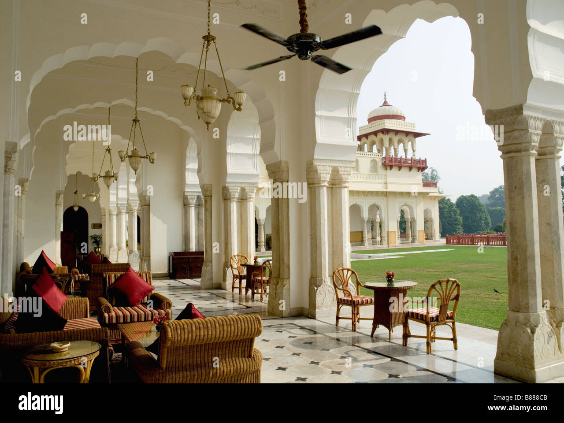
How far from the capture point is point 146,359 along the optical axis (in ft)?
10.7

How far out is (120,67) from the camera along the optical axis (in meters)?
10.0

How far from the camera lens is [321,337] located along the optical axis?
5.87 metres

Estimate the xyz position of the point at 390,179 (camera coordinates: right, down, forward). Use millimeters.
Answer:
(8038, -2374, 31155)

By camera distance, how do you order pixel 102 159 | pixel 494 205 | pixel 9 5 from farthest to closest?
pixel 494 205 → pixel 102 159 → pixel 9 5

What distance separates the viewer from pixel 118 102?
10571 mm

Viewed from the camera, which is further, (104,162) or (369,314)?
(104,162)

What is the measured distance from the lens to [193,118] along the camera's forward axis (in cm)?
1111

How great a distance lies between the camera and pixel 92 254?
10.4 meters

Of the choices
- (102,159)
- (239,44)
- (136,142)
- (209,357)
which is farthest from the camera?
(102,159)

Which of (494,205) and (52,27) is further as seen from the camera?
(494,205)

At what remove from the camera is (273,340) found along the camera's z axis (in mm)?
5778

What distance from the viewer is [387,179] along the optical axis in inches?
1220

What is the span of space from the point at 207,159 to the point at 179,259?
3864mm

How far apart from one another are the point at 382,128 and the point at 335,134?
82.1 feet

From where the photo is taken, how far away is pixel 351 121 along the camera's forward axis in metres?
7.34

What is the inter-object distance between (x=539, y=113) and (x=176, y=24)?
207 inches

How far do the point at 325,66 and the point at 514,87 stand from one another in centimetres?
187

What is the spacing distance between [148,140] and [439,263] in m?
12.2

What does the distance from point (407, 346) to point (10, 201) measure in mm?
5441

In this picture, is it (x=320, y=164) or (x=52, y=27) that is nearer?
(x=52, y=27)

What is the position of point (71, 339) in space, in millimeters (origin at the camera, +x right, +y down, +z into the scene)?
(-1819, 1107, 3631)

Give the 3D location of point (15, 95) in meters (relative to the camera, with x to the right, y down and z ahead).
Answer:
(-3.50, -1.53, 5.52)
